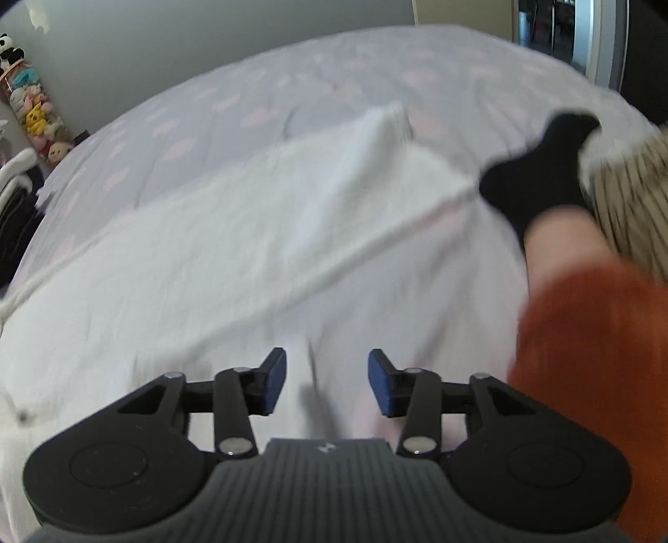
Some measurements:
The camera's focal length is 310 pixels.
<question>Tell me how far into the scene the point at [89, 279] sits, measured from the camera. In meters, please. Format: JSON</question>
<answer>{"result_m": 0.302}</answer>
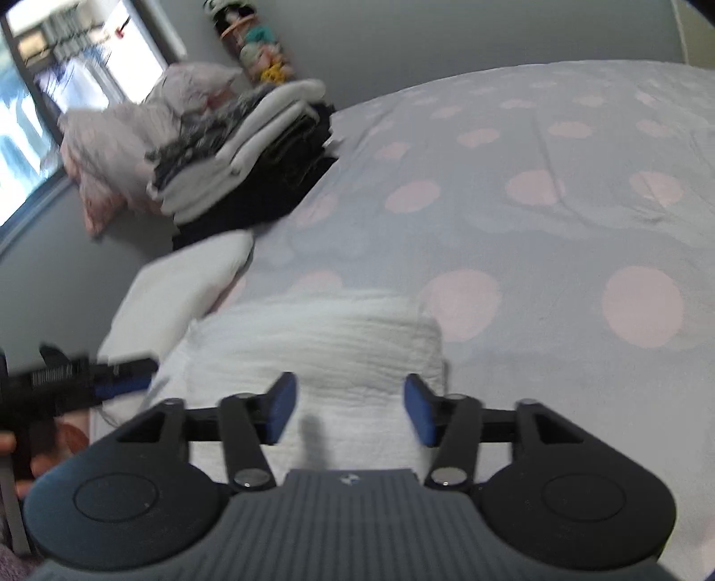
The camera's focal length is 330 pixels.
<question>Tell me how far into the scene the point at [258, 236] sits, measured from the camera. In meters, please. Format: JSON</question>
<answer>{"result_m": 0.498}</answer>
